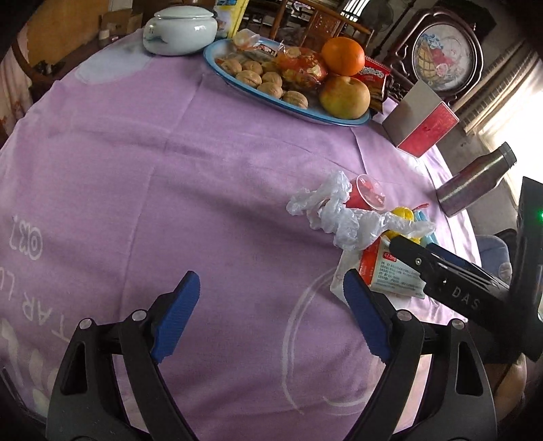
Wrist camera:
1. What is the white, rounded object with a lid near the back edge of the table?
A lidded pot
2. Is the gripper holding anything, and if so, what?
No, it's holding nothing
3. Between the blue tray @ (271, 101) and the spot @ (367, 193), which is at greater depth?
The blue tray.
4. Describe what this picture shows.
An open black gripper is over a table covered in purple cloth, with a blue tray of fruit and nuts at the back and a cluster of packages and crumpled white material on the right.
